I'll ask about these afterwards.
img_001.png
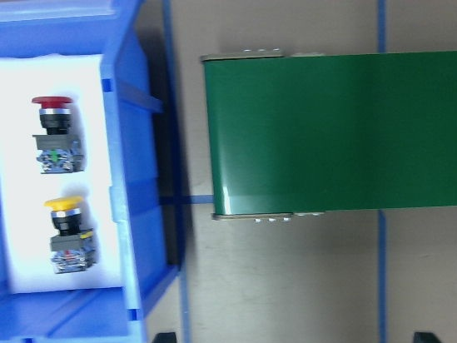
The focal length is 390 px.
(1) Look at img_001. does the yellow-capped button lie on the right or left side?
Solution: left
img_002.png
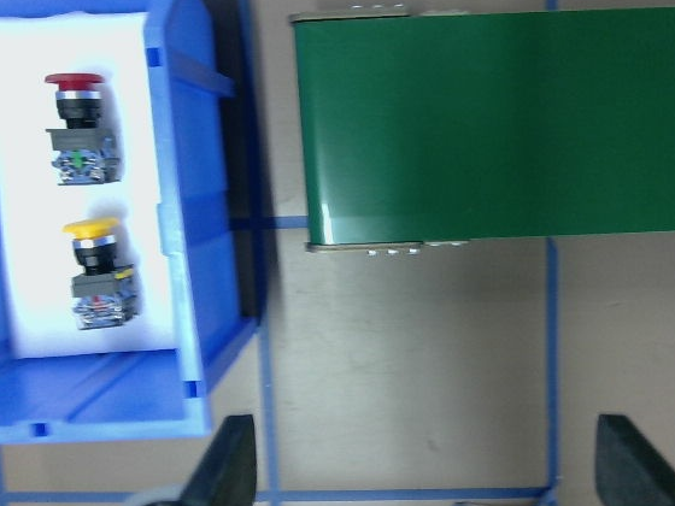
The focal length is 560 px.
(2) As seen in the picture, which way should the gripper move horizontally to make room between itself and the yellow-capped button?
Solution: right
